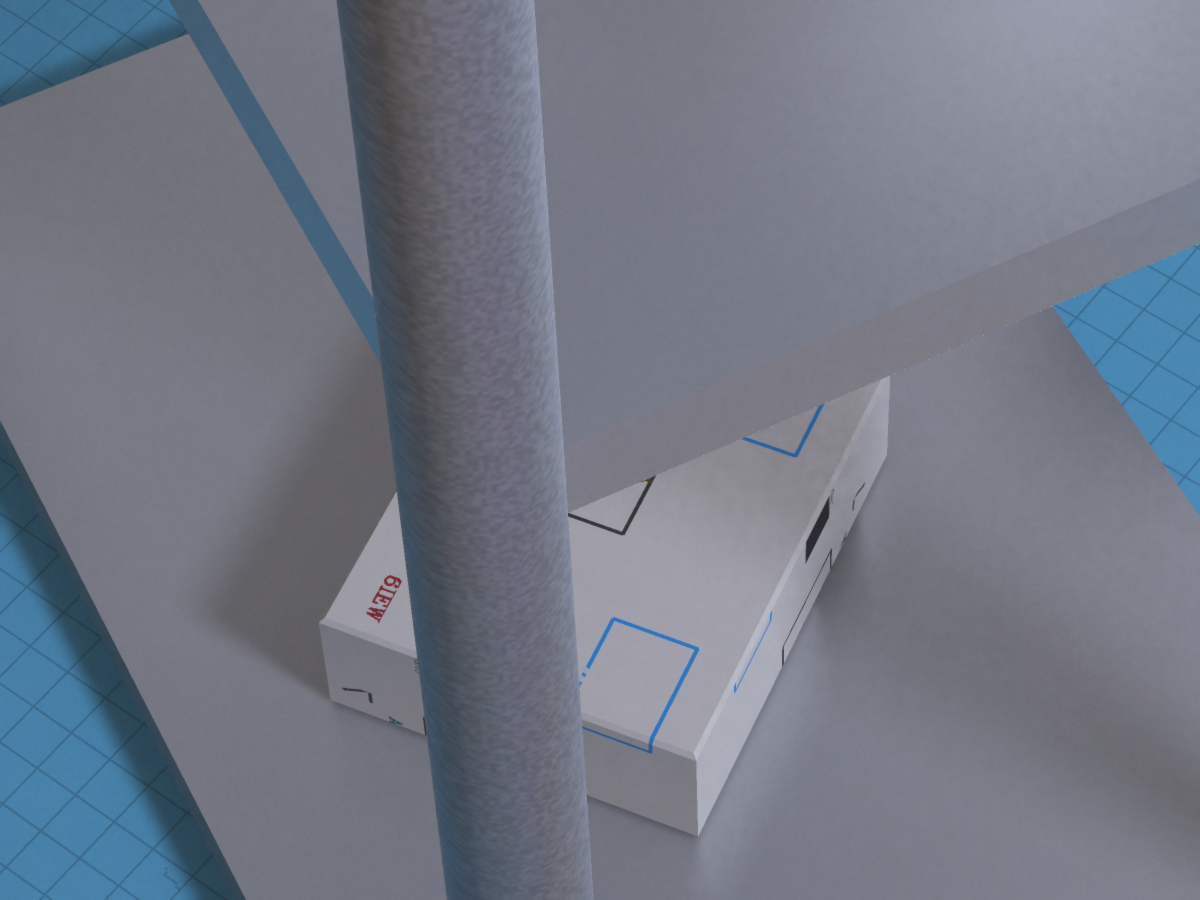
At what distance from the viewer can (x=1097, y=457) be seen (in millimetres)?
751

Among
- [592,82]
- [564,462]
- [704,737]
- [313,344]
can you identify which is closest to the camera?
[564,462]

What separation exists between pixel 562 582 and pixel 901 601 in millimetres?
320

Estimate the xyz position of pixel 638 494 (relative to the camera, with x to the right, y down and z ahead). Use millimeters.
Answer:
(6, 7, 719)

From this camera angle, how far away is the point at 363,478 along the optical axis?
29.68 inches

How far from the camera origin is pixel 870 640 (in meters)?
0.732

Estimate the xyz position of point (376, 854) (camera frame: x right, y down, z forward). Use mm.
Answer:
(-37, 66, 711)

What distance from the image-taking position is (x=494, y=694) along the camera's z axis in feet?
1.406

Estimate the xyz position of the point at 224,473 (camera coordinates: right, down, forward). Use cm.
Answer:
(-6.5, 0.4, 75.5)

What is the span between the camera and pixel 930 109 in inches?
17.19

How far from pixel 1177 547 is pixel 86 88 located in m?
0.221

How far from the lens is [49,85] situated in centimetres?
82.1

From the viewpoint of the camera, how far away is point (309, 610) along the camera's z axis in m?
0.738

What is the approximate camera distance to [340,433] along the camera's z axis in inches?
29.90

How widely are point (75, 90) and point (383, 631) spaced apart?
0.152m

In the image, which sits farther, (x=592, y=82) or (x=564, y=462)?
(x=592, y=82)

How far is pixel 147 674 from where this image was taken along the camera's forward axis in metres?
0.732

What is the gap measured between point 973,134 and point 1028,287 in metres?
0.017

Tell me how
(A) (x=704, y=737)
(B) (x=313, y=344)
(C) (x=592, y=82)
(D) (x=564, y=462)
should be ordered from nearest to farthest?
(D) (x=564, y=462), (C) (x=592, y=82), (A) (x=704, y=737), (B) (x=313, y=344)

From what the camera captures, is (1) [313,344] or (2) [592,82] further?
(1) [313,344]

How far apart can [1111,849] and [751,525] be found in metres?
0.079

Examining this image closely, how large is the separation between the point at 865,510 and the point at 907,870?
7.1cm
